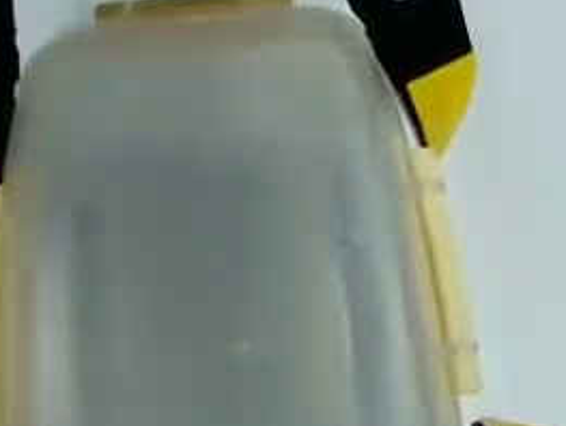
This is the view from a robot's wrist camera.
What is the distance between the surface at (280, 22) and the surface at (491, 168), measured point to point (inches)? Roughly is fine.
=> Roughly 5 inches.
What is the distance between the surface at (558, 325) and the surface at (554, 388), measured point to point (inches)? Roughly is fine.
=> Roughly 1 inch.
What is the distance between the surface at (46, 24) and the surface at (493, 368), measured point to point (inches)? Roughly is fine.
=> Roughly 11 inches.
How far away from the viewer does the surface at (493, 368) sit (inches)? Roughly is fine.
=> Roughly 7 inches.
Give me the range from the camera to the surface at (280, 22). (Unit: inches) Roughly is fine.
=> Roughly 6 inches.
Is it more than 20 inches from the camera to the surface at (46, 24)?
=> No.
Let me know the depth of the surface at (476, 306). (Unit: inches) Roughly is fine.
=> Roughly 7 inches.
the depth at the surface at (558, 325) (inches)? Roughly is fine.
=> Roughly 7 inches.
